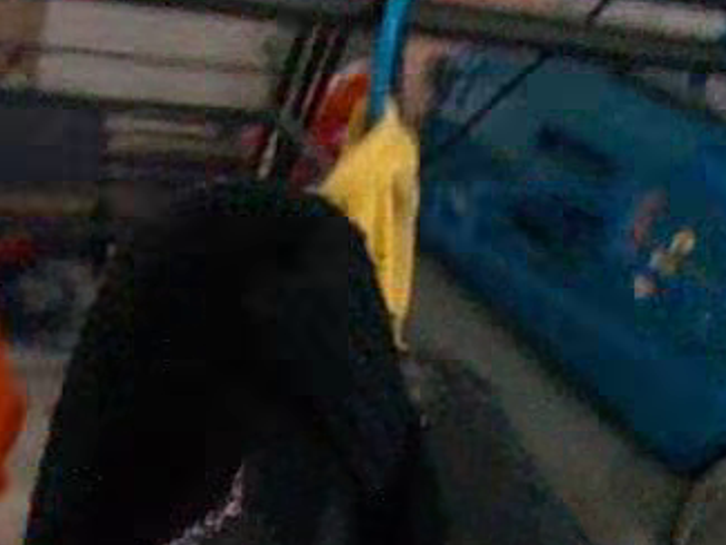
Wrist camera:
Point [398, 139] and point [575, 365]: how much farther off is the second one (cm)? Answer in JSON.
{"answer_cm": 51.5}
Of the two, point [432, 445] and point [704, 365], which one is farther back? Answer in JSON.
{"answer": "point [704, 365]"}
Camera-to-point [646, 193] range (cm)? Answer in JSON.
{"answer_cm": 84.5}
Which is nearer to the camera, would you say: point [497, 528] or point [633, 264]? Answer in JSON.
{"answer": "point [497, 528]"}
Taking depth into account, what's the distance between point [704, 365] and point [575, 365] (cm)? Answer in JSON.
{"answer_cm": 14.7}
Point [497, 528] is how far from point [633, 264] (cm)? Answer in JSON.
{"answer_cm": 81.9}
